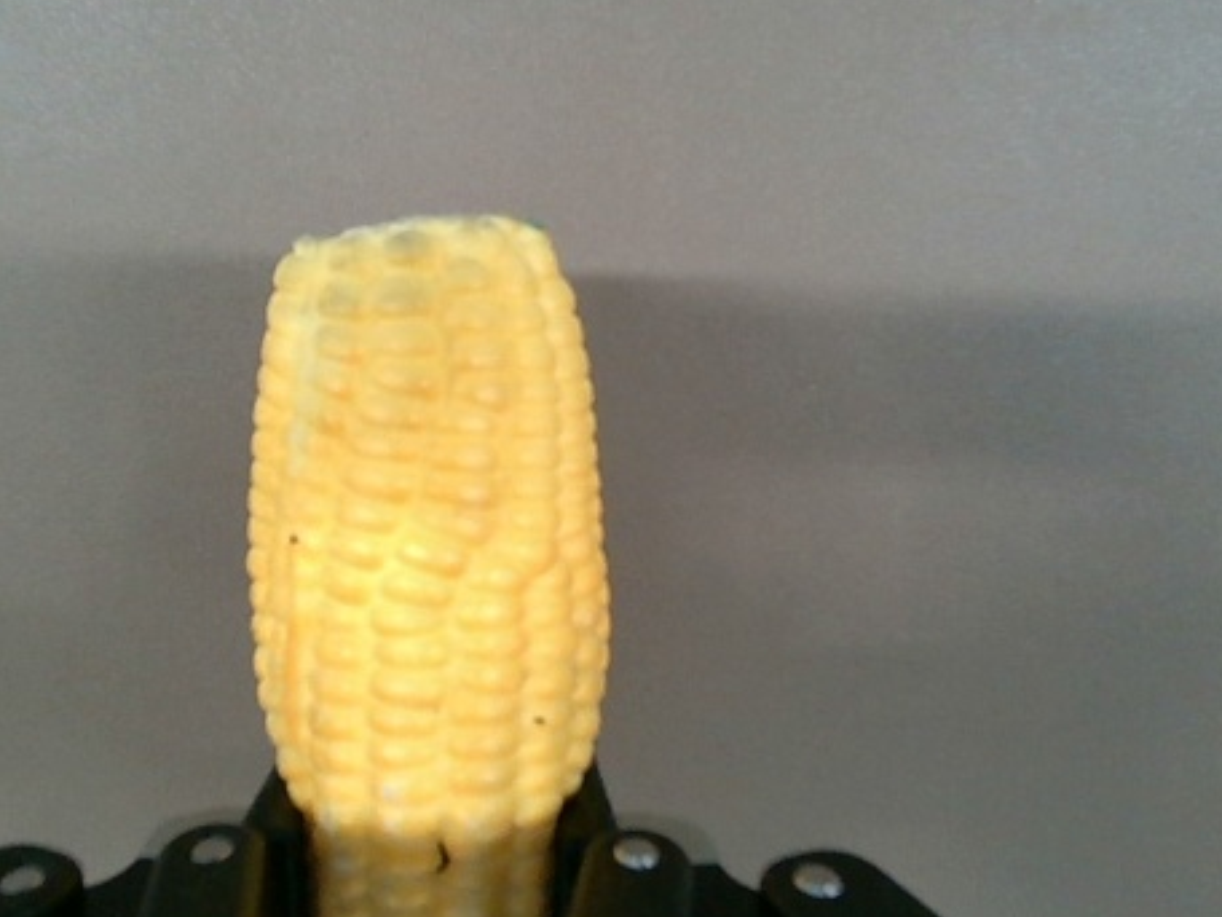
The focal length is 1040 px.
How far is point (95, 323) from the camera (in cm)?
19.3
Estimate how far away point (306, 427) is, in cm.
12.2
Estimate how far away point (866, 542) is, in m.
0.20
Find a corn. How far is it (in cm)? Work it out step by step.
Pixel: (424, 486)
Edge pixels: (253, 626), (606, 626)
Size in the image = 606 - 253 = 353 px
Real size ≈ 4.4 cm
Depth = focal length · real size / size in the image = 1040 · 4.4 / 353 = 13.0 cm
